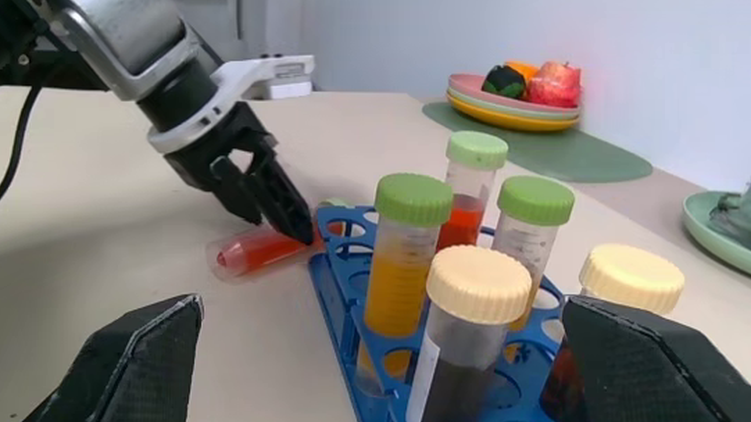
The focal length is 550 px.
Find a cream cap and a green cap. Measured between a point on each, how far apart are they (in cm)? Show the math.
Cream cap: at (481, 285), depth: about 17.9 cm
Green cap: at (412, 199), depth: about 23.7 cm
Offset in the image plane: about 3.9 cm
Depth offset = 23.7 - 17.9 = 5.8 cm
Straight-line distance = sqrt(offset in the image plane^2 + depth offset^2) = sqrt(3.9^2 + 5.8^2) = 7.0 cm
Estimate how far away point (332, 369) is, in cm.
30.7
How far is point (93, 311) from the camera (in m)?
0.327
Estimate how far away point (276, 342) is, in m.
0.321
